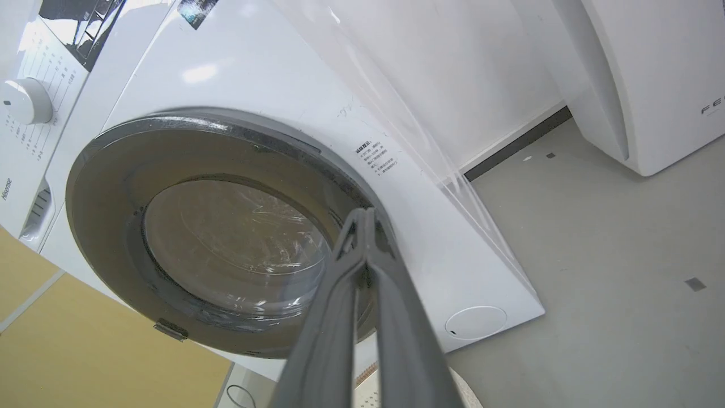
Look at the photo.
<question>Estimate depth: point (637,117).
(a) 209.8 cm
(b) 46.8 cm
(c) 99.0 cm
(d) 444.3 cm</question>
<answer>(b)</answer>
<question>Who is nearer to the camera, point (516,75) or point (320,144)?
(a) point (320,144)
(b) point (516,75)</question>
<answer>(a)</answer>
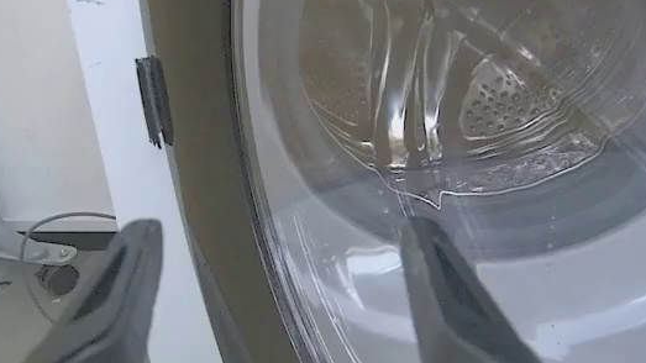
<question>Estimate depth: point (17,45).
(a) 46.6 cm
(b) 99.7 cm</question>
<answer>(b)</answer>
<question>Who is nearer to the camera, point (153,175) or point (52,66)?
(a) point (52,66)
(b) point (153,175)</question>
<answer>(b)</answer>
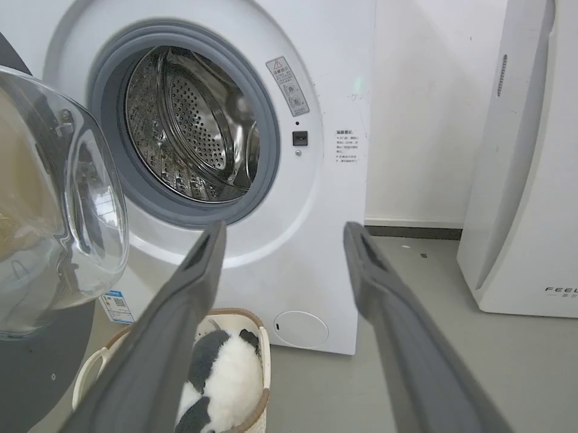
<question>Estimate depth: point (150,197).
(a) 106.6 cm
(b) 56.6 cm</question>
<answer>(b)</answer>
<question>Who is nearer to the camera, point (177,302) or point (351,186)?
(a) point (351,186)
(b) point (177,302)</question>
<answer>(b)</answer>
